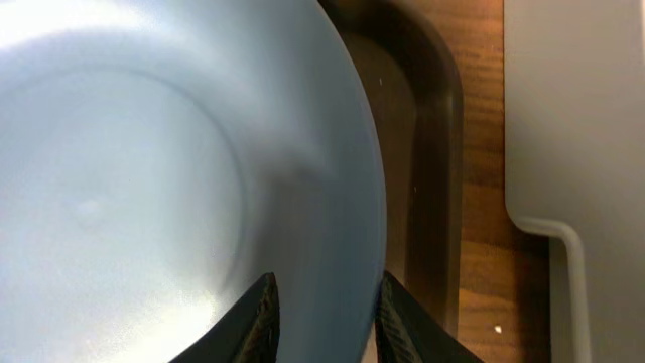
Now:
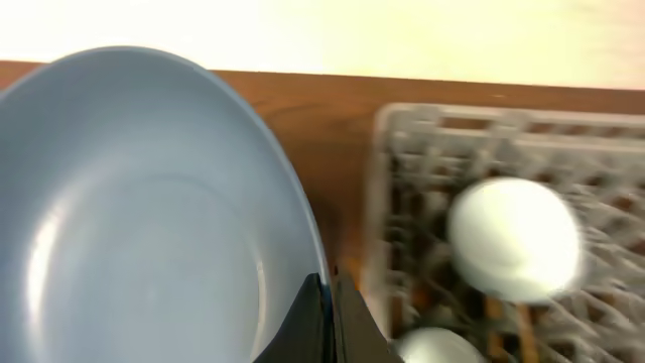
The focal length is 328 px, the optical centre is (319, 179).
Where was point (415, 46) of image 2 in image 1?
out of view
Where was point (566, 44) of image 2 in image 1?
out of view
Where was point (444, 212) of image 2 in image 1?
out of view
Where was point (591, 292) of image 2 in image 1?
out of view
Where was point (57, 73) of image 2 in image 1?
out of view
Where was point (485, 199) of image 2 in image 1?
out of view
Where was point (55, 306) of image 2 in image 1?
out of view
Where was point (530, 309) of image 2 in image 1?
out of view
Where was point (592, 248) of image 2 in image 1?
out of view
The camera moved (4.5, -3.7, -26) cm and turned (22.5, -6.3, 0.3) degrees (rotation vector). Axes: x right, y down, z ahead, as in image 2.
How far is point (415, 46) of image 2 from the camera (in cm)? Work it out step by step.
Match in image 1: out of view, so can't triangulate
Estimated depth ~ 47.3 cm
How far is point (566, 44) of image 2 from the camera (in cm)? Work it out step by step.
Match in image 1: out of view, so can't triangulate
Estimated depth ~ 44.4 cm
